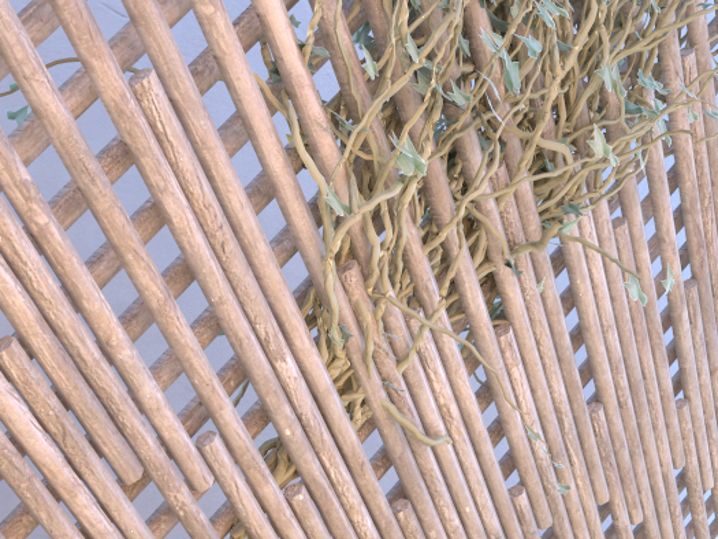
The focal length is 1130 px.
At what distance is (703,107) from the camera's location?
2289mm

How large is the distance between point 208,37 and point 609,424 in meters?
1.09

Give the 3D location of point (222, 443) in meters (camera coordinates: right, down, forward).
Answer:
(-0.18, 0.21, 1.58)

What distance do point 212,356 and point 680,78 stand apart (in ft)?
4.89

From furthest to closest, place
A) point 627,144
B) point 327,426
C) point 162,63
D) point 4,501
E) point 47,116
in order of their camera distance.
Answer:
point 4,501 → point 627,144 → point 327,426 → point 162,63 → point 47,116

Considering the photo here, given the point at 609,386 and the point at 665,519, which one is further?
the point at 665,519

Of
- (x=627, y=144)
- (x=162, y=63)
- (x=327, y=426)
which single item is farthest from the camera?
(x=627, y=144)

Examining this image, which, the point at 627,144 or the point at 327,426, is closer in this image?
the point at 327,426

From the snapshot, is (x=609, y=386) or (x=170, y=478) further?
(x=609, y=386)

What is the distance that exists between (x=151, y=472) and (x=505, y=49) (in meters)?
0.77

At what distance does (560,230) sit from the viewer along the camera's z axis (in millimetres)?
1996

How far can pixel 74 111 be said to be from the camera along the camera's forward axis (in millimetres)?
1466

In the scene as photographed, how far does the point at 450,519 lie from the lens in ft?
6.36

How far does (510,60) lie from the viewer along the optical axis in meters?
1.83

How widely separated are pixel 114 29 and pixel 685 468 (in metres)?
1.64

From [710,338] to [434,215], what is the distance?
34.0 inches

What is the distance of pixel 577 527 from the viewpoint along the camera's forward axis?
2.23 metres

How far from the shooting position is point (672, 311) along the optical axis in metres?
2.35

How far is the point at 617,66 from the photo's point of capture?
2016 millimetres

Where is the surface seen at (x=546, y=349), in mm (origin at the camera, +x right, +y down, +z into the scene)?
(318, 126, 2062)

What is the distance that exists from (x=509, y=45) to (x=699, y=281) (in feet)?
2.35

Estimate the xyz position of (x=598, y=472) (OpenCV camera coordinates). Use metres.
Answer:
(0.46, 0.36, 2.24)

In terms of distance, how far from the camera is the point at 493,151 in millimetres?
1907
